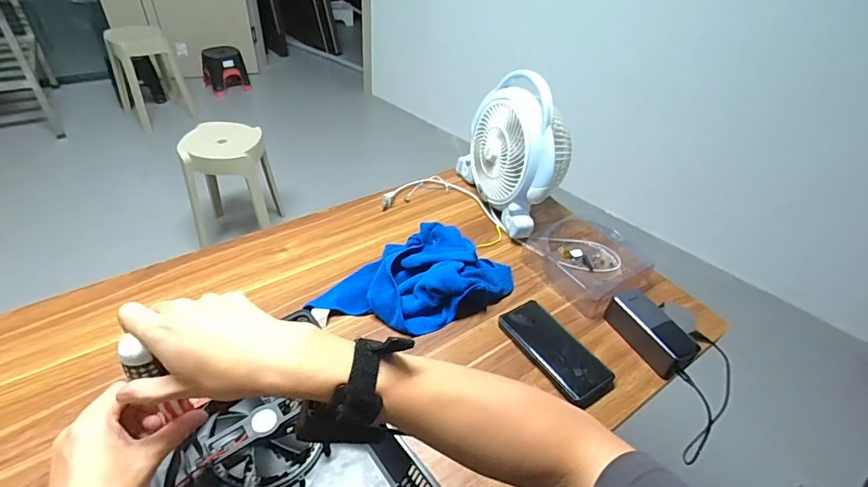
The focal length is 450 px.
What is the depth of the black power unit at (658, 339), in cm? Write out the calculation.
Endpoints: (614, 296), (686, 368)
True span ~ 15.2 cm
Span in the image = sqrt((686 - 614)**2 + (368 - 296)**2) = 102 px
Depth = focal length * true span / span in the image = 450 * 15.2 / 102 = 67.1 cm
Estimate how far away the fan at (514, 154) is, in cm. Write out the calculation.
Endpoints: (525, 69), (514, 238)
True span ~ 32.5 cm
Span in the image = sqrt((525 - 514)**2 + (238 - 69)**2) = 169 px
Depth = focal length * true span / span in the image = 450 * 32.5 / 169 = 86.5 cm
